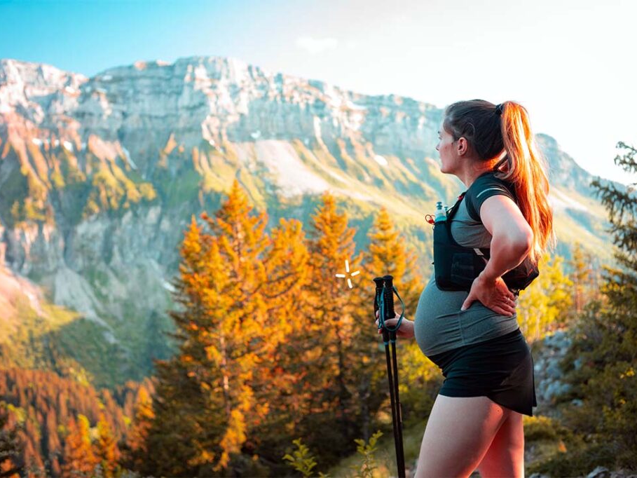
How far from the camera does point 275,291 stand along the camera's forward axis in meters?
24.0

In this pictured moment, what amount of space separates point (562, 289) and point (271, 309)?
2792cm

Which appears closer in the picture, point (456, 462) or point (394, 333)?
point (456, 462)

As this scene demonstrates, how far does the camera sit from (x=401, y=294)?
2185 cm

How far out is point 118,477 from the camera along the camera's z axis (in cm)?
1058

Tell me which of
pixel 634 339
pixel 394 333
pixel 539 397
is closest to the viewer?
pixel 394 333

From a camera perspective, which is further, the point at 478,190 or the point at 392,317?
the point at 392,317

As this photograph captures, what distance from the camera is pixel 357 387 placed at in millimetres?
21146

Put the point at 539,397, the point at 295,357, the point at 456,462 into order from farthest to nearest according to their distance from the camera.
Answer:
the point at 295,357 > the point at 539,397 > the point at 456,462

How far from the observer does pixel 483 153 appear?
2.51 metres

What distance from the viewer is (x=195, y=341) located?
1990 cm

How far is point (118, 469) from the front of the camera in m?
19.9

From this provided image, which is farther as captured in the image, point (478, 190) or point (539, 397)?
point (539, 397)

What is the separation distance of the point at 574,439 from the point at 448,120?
28.4 ft

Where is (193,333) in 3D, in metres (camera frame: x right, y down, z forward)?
(-4.90, 3.68, 20.11)

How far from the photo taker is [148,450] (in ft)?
72.5

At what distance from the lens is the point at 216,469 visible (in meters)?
17.5

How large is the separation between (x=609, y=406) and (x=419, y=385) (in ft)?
54.9

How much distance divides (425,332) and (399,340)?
793 inches

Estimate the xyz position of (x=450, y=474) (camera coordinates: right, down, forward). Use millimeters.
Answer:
(598, 1063, 2322)

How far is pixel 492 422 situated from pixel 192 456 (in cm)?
1817

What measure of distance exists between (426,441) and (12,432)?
12.9 meters

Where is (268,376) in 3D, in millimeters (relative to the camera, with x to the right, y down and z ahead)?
(-2096, 5799, 21668)
